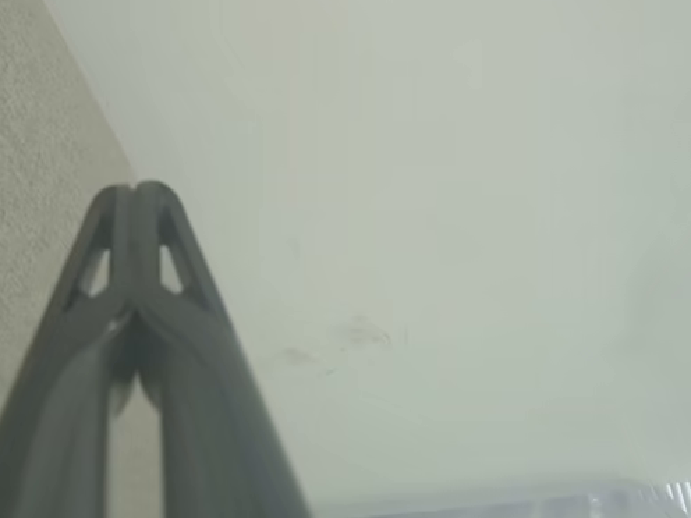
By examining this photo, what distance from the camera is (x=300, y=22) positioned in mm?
624

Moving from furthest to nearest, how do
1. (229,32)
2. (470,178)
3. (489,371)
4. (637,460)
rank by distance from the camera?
(637,460) → (489,371) → (470,178) → (229,32)

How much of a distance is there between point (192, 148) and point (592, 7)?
1.305 ft

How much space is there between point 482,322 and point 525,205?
0.655 ft

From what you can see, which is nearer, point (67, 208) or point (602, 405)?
point (67, 208)

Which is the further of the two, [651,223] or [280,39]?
[651,223]

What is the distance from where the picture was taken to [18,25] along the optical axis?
0.296m

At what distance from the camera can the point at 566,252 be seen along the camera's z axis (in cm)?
89.0

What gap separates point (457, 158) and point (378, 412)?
0.475 meters

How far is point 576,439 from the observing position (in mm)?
1180

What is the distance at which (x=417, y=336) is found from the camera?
976 mm

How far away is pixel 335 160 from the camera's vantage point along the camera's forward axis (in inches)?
29.47

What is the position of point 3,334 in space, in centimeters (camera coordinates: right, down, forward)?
(-12.4, 3.0, 23.8)

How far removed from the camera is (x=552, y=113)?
74.1cm

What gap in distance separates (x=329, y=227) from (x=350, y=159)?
10.1 centimetres

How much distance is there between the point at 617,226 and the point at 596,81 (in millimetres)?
206

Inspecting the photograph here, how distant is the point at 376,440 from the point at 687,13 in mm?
740

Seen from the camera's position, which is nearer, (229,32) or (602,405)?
(229,32)

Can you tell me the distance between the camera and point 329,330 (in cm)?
95.2

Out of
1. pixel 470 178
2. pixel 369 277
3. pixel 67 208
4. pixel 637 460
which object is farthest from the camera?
pixel 637 460

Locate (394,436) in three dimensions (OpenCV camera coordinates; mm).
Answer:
(69, 265, 1146)

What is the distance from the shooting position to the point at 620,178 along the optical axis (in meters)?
0.814

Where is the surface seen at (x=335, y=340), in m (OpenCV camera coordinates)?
(-0.016, 0.106, 0.970)
